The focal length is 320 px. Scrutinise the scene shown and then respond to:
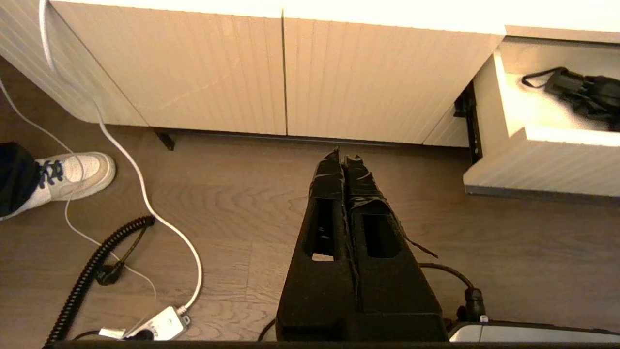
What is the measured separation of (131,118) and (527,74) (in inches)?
29.25

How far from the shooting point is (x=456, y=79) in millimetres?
510

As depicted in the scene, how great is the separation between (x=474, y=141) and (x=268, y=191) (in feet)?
1.569

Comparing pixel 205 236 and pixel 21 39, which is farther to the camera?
pixel 205 236

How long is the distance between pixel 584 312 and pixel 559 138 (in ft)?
1.945

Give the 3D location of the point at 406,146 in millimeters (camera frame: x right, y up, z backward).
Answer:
(259, 83, -852)

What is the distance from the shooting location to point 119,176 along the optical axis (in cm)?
80.5

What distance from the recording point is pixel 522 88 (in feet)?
1.742

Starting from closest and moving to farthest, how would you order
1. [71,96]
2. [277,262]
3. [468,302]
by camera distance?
[468,302] < [71,96] < [277,262]

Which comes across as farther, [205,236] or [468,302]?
[205,236]

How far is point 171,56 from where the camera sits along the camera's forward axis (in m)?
0.489

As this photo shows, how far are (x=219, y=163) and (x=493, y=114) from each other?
621 millimetres

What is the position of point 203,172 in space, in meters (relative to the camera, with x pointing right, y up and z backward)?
(-0.269, 0.014, -0.818)

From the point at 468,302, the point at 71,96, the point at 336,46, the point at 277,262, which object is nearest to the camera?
the point at 336,46

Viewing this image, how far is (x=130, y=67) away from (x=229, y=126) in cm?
21.4

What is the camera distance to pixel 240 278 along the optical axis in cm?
72.2

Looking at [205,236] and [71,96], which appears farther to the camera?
[205,236]

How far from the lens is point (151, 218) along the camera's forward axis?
2.461ft

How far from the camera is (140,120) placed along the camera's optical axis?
672 mm

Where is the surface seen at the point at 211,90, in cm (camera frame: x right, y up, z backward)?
(-17.1, 15.3, -56.4)

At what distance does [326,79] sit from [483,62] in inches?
9.28

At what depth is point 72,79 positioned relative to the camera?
0.555 meters

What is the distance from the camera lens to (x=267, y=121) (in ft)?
2.154
